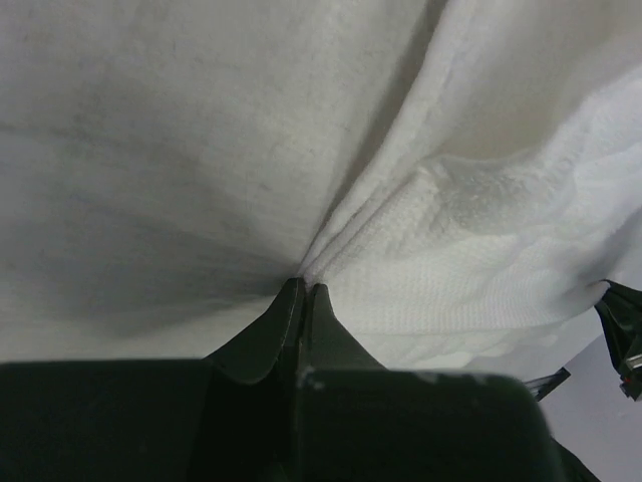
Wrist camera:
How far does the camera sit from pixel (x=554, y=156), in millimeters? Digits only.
164
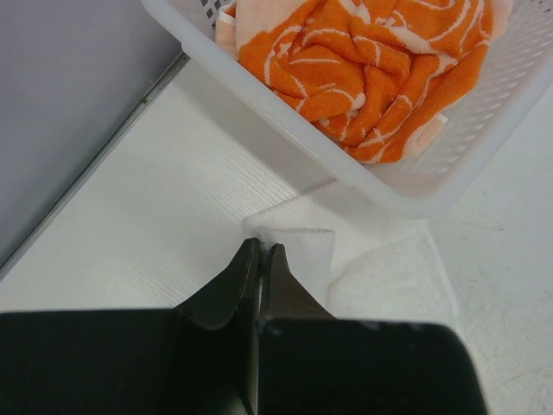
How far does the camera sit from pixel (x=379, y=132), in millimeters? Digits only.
283
